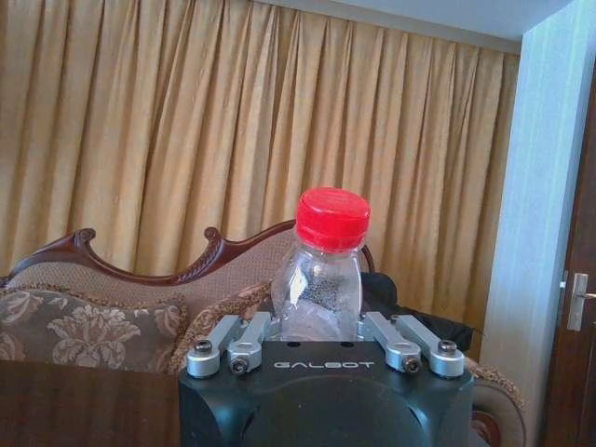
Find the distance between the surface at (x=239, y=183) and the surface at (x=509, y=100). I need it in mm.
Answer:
~1882 millimeters
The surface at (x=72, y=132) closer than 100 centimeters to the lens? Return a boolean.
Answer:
False
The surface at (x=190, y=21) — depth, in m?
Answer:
Close to 2.184 meters.
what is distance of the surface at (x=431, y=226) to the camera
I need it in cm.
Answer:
The surface at (x=431, y=226) sits about 237.9 centimeters away.
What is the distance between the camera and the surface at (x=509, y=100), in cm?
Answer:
The surface at (x=509, y=100) sits about 242.0 centimeters away.
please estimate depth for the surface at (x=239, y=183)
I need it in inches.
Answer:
Somewhere near 87.1 inches.
